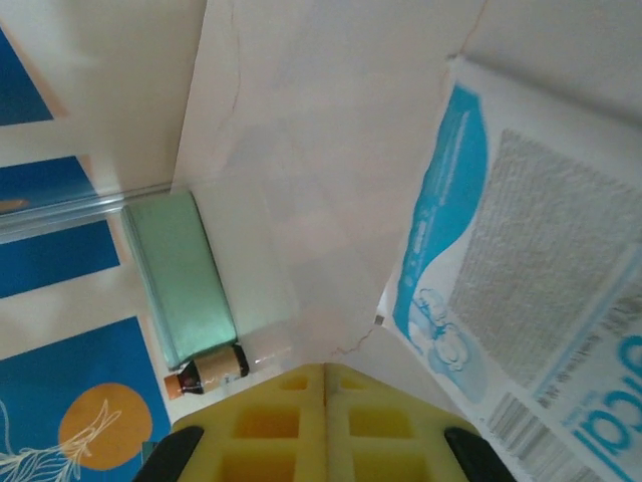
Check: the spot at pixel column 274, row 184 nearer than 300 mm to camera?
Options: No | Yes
Yes
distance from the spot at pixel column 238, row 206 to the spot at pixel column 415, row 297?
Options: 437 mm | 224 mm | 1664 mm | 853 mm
224 mm
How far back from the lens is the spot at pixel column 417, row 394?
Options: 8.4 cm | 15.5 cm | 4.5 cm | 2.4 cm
15.5 cm
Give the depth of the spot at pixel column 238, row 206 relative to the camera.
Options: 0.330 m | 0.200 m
0.330 m
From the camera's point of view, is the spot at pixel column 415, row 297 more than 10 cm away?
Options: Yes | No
Yes
